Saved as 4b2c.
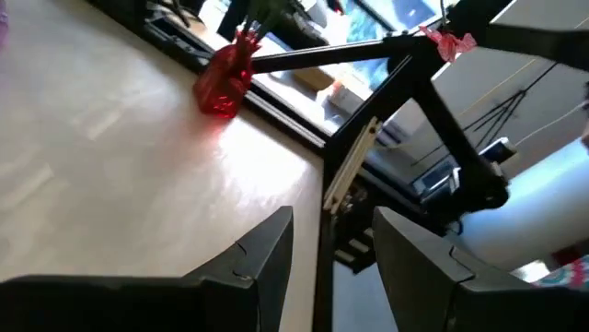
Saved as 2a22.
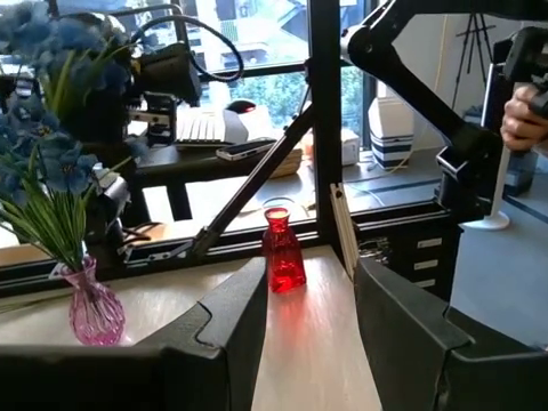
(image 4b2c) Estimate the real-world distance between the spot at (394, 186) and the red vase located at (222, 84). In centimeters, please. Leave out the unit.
37.8
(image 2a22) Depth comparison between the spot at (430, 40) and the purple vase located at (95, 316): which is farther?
spot at (430, 40)
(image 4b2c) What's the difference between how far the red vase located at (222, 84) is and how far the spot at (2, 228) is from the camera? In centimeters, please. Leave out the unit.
18.1
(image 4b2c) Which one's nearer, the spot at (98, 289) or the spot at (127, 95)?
spot at (98, 289)
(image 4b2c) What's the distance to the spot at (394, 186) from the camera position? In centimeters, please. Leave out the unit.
57.9
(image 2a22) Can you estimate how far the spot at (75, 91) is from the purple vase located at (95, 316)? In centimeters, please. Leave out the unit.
25.3
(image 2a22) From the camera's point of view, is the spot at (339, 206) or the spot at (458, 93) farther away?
spot at (458, 93)
